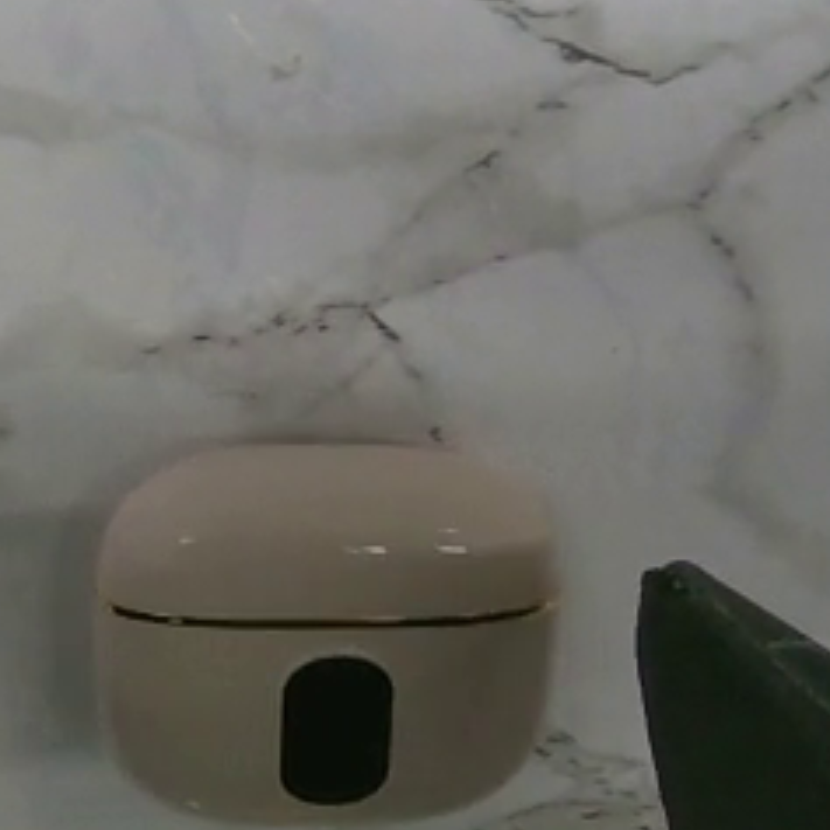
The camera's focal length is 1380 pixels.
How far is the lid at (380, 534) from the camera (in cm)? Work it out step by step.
Real size ≈ 4.9 cm
Endpoints: (106, 534), (548, 534)
Apparent size = 548 − 106 = 442 px
Depth = focal length × real size ÷ apparent size = 1380 × 4.9 ÷ 442 = 15.3 cm
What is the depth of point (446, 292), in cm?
16.4
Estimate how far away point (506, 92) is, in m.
0.158
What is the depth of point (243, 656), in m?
0.148
